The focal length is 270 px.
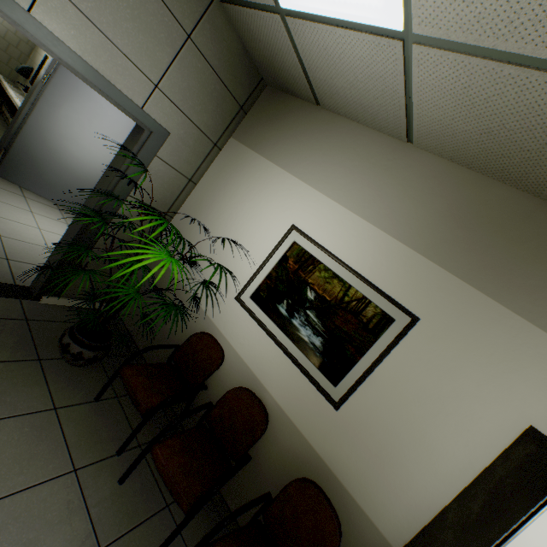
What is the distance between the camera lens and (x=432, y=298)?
1.90 meters

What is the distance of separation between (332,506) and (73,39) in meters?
3.60

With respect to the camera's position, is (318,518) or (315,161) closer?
(318,518)

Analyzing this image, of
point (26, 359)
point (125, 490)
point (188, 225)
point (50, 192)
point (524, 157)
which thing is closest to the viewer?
point (524, 157)

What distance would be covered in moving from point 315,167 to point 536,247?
1.72 m

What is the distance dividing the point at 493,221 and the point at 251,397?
2196 mm

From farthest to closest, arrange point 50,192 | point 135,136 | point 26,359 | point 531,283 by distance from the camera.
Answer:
1. point 50,192
2. point 135,136
3. point 26,359
4. point 531,283

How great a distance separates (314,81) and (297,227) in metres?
1.25

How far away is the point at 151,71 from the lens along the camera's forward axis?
229cm

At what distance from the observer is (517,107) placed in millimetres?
1342

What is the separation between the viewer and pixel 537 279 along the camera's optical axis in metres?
1.68

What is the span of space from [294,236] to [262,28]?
1.69 meters

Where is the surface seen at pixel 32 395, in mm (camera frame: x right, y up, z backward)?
(-1809, -916, -2057)

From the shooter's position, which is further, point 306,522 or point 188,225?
point 188,225

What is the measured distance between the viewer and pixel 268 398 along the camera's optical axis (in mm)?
2281

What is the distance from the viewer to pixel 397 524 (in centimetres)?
173

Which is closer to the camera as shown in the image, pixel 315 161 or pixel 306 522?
pixel 306 522

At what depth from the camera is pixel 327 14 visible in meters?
1.64

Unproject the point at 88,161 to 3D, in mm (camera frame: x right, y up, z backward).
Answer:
(-3264, 1982, -4824)

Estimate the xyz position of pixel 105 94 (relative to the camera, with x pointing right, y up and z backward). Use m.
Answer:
(-1.34, 1.43, -2.19)

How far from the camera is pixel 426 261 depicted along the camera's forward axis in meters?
1.97

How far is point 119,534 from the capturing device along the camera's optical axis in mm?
1718

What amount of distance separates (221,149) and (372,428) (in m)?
3.10
